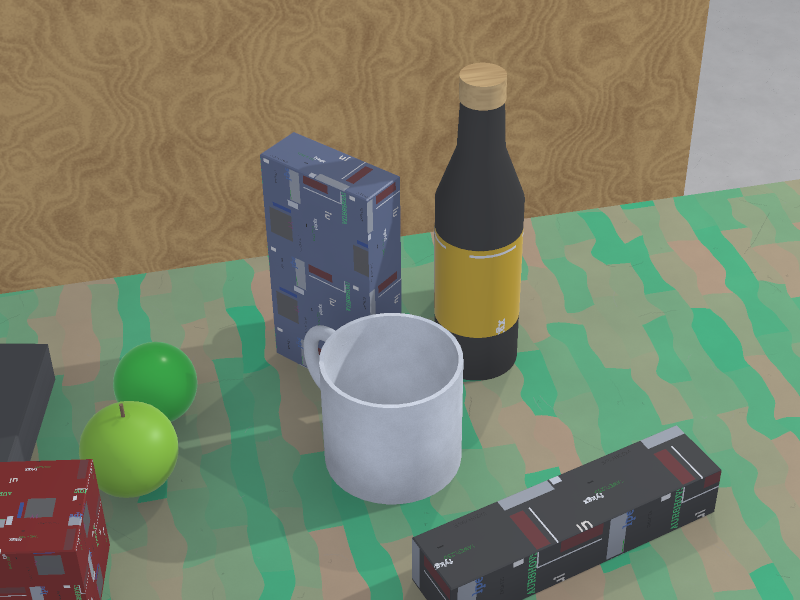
[request] How long would a straight line from the ball at (157, 378) to the bottle at (480, 231) be, in millimeters? Leave out the unit.
[reply] 235
[request] How long would a straight line from the spot at pixel (458, 549) to the spot at pixel (376, 401) be, in millimeters? Leave out the unit.
[reply] 171
[request] How long would a straight line from the mug at (382, 435) to the box at (328, 239) be, in millimeters? Leave out the unit.
[reply] 138
[request] How long would a straight line from the spot at pixel (541, 258) to the spot at pixel (507, 344) be, in millimeters? Leave out the unit.
[reply] 141
